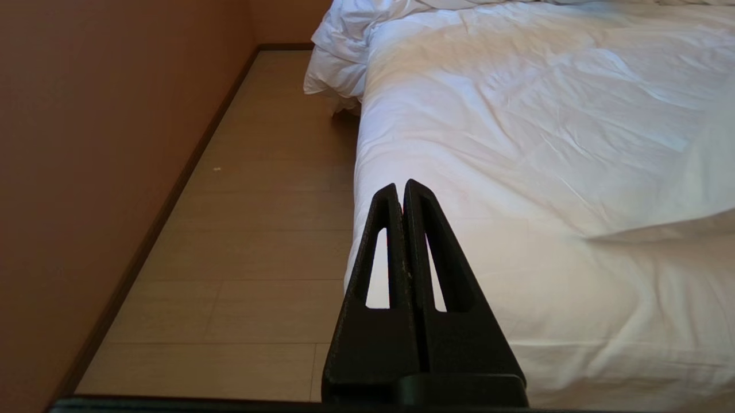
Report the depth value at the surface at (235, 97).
Its depth is about 78.6 in.

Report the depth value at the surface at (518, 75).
Its depth is about 30.5 in.

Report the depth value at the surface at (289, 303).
Its depth is about 43.2 in.

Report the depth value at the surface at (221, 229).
Its depth is about 51.5 in.

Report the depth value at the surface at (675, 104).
Its depth is about 27.0 in.

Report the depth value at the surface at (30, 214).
Its depth is about 32.6 in.

